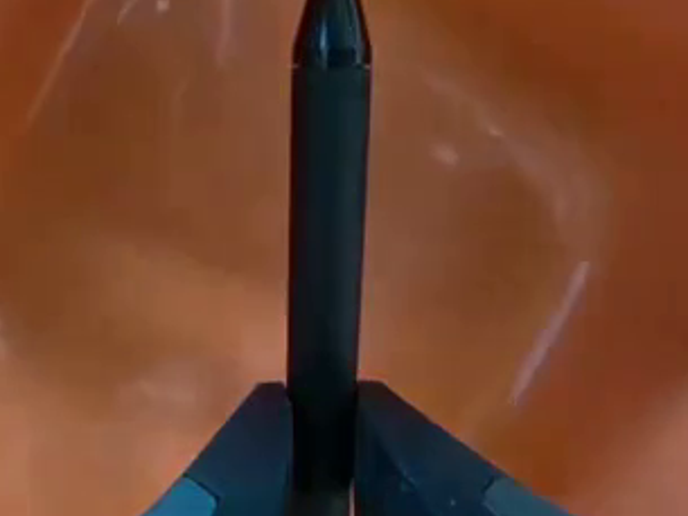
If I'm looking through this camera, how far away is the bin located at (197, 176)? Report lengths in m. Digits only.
0.135
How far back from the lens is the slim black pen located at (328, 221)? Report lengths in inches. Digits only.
3.7
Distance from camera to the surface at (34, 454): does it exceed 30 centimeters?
No
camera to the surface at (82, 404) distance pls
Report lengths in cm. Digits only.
13.4
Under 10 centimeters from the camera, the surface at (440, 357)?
No
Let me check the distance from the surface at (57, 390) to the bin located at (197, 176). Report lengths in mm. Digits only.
48
